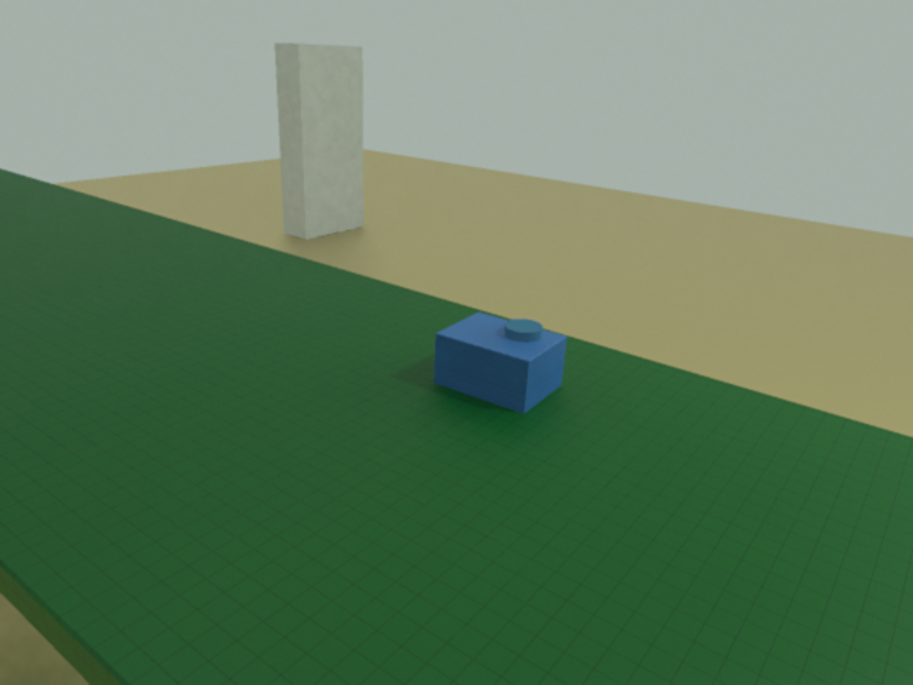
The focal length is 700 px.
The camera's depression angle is 23°.
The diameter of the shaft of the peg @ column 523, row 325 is 3.4 centimeters.
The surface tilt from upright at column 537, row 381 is 0°.
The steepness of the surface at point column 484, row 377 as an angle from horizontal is 90°.
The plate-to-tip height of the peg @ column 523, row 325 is 0.9 centimeters.
